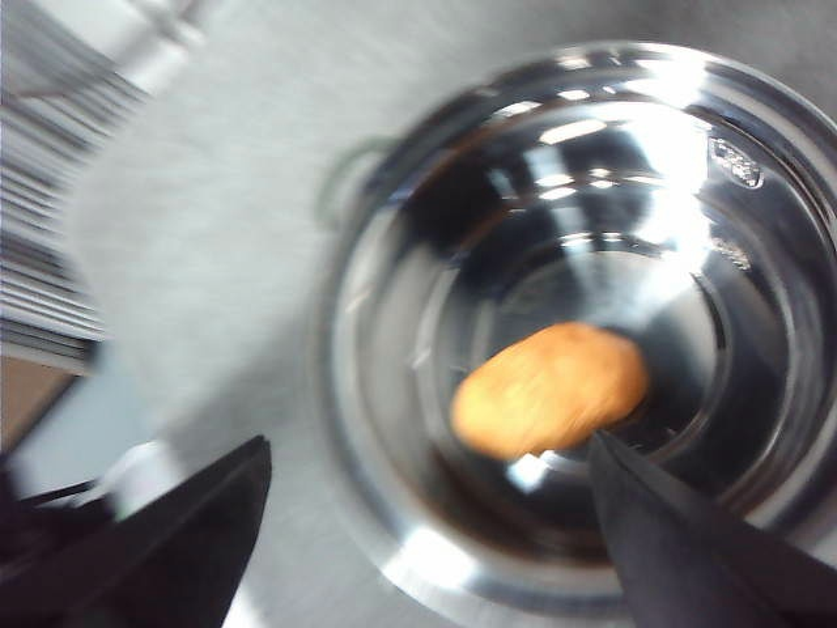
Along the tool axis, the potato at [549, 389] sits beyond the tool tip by 12.8 centimetres.
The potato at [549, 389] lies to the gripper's right.
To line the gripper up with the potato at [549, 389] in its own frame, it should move 5.3 centimetres right and 5.5 centimetres down.
